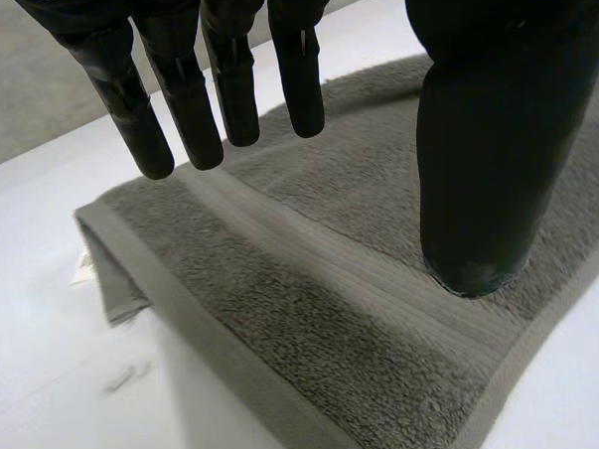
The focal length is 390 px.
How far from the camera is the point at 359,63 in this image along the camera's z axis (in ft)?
1.66

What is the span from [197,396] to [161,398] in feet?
0.07

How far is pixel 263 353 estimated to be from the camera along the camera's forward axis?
192 mm

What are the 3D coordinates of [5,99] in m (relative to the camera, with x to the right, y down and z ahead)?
(-0.444, -0.188, 0.584)

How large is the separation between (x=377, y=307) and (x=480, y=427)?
0.221ft

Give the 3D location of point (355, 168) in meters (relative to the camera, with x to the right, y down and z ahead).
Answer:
(0.040, -0.040, 0.282)

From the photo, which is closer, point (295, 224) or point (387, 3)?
point (295, 224)

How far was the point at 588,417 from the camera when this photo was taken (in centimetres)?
13.5

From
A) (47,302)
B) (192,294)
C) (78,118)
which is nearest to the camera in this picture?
(192,294)

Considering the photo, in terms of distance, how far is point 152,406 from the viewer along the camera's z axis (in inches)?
7.42

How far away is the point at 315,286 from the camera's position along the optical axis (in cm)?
21.3

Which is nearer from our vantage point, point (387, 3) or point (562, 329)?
point (562, 329)

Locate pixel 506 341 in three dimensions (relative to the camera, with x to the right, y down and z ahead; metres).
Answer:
(0.087, 0.049, 0.163)

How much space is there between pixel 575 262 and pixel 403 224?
86 mm

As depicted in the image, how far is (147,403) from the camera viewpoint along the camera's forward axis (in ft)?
0.63

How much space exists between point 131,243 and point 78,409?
10.9 cm

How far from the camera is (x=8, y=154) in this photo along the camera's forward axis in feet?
2.02

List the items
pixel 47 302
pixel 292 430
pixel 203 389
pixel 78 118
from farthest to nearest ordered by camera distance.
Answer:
pixel 78 118 → pixel 47 302 → pixel 203 389 → pixel 292 430

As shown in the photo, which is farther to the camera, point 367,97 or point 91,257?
point 367,97

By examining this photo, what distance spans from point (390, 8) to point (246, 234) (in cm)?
59.8

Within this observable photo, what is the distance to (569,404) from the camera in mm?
139

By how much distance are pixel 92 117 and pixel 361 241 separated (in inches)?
23.65

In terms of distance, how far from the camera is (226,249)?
25.2 cm
